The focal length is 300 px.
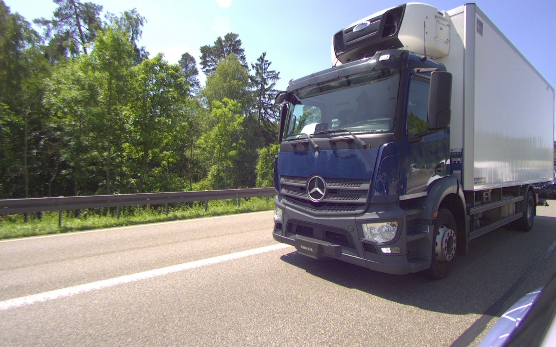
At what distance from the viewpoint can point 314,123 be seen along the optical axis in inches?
179

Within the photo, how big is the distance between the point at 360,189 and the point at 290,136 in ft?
5.12

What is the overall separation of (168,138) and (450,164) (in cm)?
1884

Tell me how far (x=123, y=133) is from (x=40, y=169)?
8.41 metres

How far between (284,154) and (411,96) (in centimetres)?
220

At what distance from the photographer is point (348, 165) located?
12.7ft

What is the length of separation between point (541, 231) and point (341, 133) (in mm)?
6699

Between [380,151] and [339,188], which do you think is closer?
[380,151]

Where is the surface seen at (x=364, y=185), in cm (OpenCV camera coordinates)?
(106, 15, 371)

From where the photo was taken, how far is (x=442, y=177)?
13.6ft

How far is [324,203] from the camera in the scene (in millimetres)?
4407

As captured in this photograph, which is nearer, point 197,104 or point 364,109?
point 364,109

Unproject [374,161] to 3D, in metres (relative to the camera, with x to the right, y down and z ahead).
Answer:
(1.18, -0.15, 3.65)

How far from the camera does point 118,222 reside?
768cm

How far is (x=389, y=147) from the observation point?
355 centimetres

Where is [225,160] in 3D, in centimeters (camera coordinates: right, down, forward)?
(-413, -101, 2326)

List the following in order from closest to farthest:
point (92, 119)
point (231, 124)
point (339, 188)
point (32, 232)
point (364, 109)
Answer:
point (339, 188) < point (364, 109) < point (32, 232) < point (92, 119) < point (231, 124)

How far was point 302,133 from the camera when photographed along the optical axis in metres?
4.64

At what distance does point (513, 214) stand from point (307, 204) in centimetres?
505

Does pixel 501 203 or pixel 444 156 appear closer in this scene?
pixel 444 156

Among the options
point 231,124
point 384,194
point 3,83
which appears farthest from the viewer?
point 231,124

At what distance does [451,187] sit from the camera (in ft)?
13.5

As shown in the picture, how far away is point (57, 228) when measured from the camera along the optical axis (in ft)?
23.0
